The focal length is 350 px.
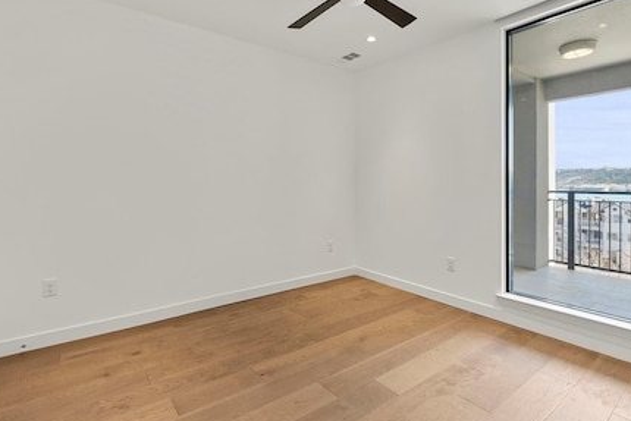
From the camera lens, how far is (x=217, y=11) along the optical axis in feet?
9.27

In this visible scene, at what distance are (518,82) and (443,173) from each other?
1.11m

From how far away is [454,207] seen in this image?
3.56 m

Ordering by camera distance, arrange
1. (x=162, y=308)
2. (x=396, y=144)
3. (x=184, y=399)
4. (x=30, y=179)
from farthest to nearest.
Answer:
(x=396, y=144)
(x=162, y=308)
(x=30, y=179)
(x=184, y=399)

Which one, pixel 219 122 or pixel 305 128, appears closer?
pixel 219 122

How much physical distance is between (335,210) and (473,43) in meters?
2.39

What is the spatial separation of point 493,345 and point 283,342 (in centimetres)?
160

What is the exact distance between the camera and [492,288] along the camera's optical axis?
3291 millimetres

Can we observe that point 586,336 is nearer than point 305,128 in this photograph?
Yes

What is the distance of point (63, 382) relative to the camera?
2.23 meters

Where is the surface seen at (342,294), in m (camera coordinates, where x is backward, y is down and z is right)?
(-3.93, 0.90, 0.29)

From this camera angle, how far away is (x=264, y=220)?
383 cm

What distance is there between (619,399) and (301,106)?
3.56m

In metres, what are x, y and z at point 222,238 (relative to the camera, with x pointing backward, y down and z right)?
(-3.52, 0.26, -0.95)

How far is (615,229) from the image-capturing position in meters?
3.83

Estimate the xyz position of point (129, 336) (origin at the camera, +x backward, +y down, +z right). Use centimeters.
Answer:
(-285, 100, -150)

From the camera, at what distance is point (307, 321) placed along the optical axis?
3.17 m

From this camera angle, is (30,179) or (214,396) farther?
(30,179)

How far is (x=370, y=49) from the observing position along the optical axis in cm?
370

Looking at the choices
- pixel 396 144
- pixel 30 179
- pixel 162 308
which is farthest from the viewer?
pixel 396 144

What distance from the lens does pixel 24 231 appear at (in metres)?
2.51

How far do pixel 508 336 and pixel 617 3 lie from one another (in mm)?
2716

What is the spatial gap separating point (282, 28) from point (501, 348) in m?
3.29
